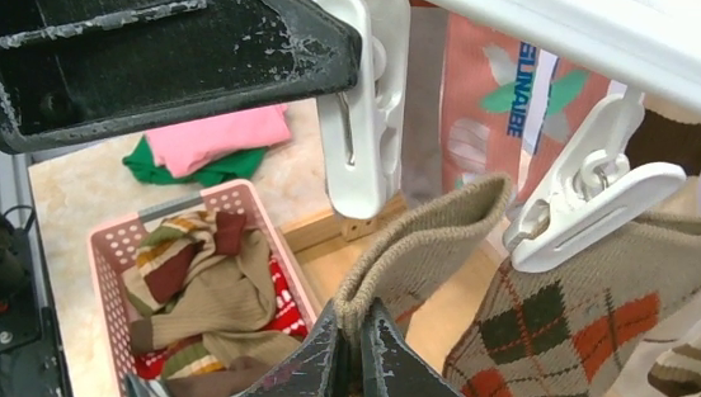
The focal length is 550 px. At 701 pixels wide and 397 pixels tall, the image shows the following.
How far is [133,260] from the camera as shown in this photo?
27.56 inches

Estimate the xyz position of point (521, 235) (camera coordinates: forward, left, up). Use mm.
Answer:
(181, -57, -12)

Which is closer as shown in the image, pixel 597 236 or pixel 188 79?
pixel 188 79

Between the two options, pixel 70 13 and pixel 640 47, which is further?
pixel 70 13

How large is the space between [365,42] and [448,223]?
52 mm

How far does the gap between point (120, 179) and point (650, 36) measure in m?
0.86

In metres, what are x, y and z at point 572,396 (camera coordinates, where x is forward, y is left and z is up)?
(0.239, -0.101, -0.090)

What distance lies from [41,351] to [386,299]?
2.162 ft

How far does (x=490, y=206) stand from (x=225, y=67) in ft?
0.25

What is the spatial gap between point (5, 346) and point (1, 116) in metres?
0.65

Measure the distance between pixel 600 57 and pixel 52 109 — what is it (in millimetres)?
124

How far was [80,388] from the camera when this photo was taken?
625mm

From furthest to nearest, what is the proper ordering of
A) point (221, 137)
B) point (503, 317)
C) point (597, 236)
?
point (221, 137)
point (503, 317)
point (597, 236)

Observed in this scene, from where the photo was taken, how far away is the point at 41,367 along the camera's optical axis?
0.64 meters

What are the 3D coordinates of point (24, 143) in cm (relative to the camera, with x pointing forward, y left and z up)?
(13.1, 7.5, 1.2)

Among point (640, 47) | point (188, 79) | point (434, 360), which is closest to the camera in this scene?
point (640, 47)

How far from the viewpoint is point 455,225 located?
0.14 m

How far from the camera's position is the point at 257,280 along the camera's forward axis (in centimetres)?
66.6

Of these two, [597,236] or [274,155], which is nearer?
[597,236]

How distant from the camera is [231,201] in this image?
0.73 metres

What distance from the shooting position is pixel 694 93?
0.380 ft

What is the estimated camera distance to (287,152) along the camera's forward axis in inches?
34.85

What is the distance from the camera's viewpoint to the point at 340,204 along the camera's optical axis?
0.466 feet
